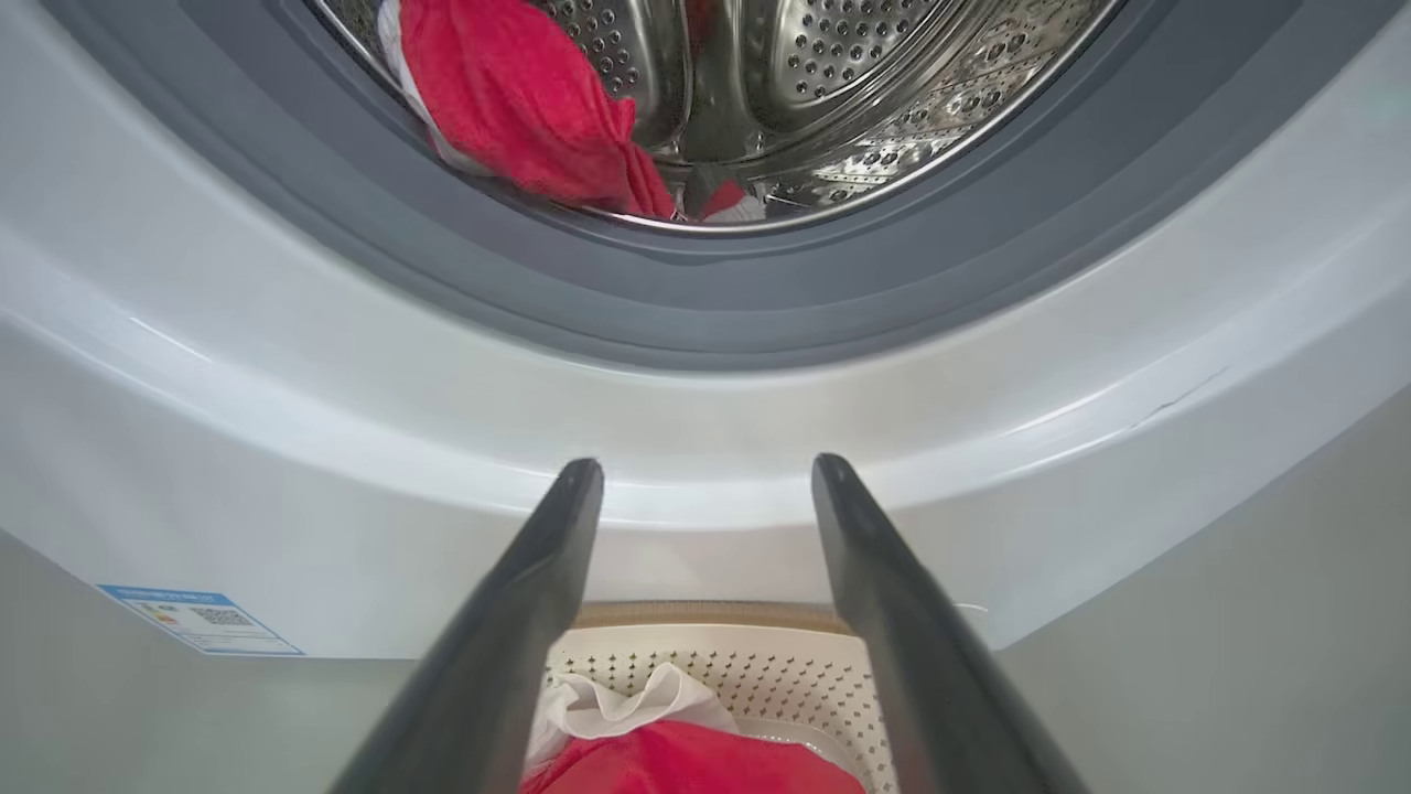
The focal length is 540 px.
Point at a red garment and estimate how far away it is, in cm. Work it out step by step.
Pixel: (526, 114)
Endpoints: (480, 164), (586, 58)
Size in the image = √((586 - 480)² + (164 - 58)²) = 150 px
Physical size ≈ 5.2 cm
Distance from the camera = focal length × physical size / size in the image = 540 × 5.2 / 150 = 18.7 cm
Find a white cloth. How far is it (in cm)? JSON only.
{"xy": [580, 712], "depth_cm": 33.6}
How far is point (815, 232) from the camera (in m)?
0.233
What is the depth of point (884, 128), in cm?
44.4
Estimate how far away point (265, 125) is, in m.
0.137
